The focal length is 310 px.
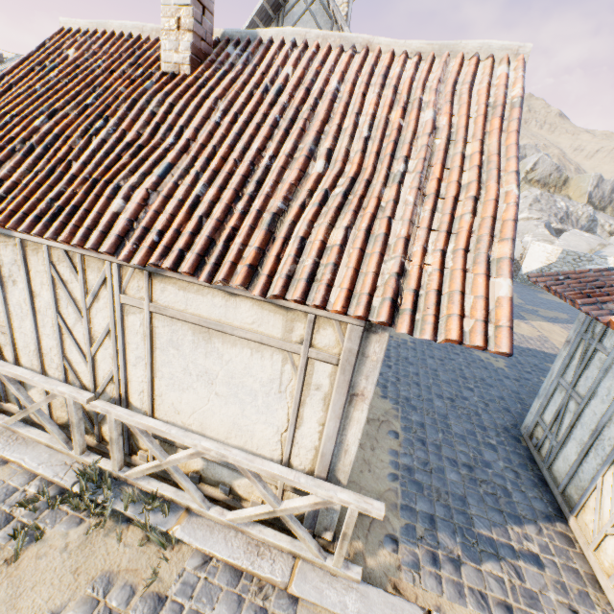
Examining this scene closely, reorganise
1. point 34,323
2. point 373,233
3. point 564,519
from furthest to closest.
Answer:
point 564,519 → point 34,323 → point 373,233

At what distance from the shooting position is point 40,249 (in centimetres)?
357

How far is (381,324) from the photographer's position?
2611 mm

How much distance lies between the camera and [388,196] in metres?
3.16

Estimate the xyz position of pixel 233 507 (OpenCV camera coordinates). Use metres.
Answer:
(-0.93, 2.55, 3.91)

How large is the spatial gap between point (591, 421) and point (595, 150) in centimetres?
10718

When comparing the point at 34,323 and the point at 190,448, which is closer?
the point at 190,448

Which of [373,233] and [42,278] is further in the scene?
[42,278]

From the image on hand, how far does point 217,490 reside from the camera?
394 cm

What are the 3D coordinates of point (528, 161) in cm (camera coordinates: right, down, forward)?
(2811, -1848, 3903)

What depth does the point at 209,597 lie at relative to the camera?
3.05 metres

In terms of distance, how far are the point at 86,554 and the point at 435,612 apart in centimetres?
368

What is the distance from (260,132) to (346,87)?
52.4 inches

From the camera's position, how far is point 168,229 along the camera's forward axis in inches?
128

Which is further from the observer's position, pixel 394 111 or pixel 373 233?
pixel 394 111

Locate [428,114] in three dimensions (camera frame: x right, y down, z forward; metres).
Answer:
(1.44, -2.28, 3.64)

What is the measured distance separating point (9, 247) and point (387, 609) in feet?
19.2

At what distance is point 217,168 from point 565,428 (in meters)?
6.58

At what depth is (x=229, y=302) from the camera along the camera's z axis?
3.06 metres

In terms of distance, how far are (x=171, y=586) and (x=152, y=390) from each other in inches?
77.4

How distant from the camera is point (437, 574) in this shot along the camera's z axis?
3.57 metres

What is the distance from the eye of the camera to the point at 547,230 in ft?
94.0

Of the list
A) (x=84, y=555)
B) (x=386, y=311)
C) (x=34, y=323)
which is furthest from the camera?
(x=34, y=323)
